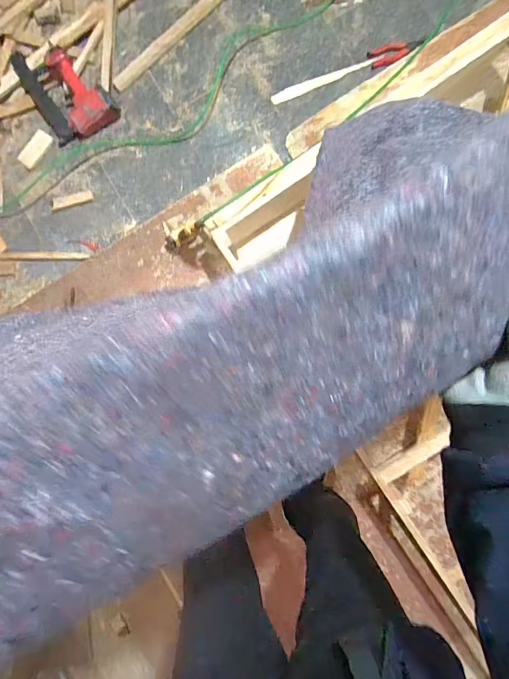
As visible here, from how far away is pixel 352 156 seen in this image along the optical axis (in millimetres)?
790

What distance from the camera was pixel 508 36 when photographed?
45.17 inches

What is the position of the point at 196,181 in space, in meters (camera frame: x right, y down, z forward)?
(-0.203, -0.548, 1.339)

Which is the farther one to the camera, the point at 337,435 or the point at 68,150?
the point at 68,150

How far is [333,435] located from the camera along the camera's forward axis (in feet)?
0.935

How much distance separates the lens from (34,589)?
0.249 metres

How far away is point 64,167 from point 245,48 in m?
0.777

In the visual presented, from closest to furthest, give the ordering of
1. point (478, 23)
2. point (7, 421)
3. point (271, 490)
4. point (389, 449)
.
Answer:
point (7, 421) → point (271, 490) → point (389, 449) → point (478, 23)

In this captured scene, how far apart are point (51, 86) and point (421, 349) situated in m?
1.610

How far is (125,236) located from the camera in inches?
52.27

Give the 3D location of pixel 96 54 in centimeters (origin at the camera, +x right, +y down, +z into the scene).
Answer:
(-56.5, -102.2, 138.4)

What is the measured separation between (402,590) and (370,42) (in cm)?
184.4

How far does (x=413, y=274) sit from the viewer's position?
27.3cm

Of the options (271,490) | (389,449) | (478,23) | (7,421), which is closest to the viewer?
(7,421)

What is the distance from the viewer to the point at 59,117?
137.2 centimetres

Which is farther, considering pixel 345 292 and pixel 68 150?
pixel 68 150

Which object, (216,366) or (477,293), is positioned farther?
(477,293)

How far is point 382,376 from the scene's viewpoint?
28.4 cm

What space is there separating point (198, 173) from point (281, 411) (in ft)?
4.154

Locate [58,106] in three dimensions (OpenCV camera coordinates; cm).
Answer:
(-69.2, -82.2, 136.3)

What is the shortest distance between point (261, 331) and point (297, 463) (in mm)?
103

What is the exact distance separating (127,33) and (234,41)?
0.393 meters

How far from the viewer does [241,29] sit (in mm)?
1401
